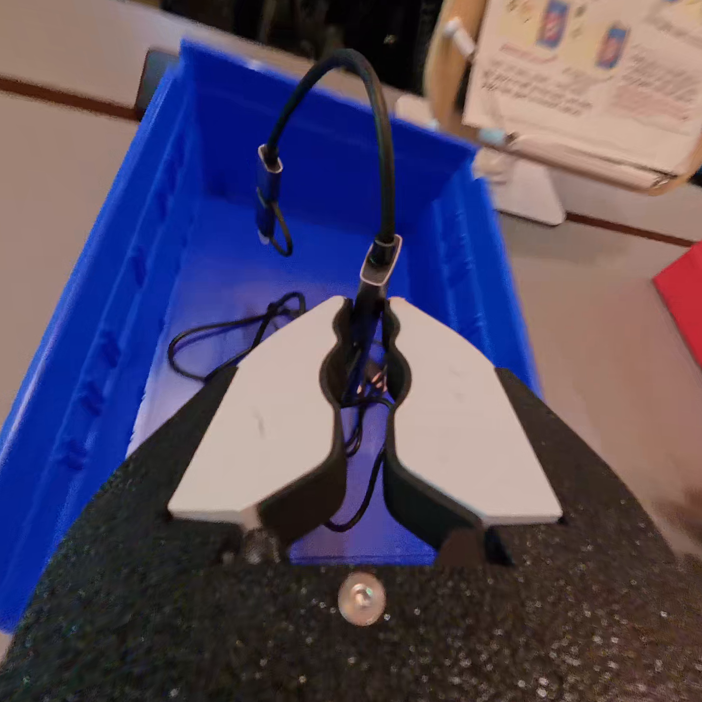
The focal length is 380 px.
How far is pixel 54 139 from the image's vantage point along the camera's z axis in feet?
0.95

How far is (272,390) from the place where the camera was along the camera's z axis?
0.09m

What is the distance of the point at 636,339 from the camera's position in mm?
418

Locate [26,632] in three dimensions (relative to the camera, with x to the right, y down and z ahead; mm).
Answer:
(-41, 36, 53)

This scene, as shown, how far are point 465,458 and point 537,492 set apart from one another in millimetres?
13

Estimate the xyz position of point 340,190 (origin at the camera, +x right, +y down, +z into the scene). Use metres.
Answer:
(-0.007, -0.134, 0.314)

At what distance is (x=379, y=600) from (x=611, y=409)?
392mm

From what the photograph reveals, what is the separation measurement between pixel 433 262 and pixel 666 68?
0.27m

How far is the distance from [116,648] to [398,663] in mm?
33

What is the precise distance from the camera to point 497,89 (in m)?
0.28

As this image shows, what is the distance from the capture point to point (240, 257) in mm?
295

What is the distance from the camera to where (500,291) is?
232 millimetres

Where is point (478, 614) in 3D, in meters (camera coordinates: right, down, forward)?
(0.016, 0.032, 0.049)

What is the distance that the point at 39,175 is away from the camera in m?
0.27

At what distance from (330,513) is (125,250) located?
16.5cm

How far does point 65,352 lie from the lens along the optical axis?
143 millimetres

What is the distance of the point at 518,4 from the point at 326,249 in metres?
0.22

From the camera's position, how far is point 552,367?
0.36 m
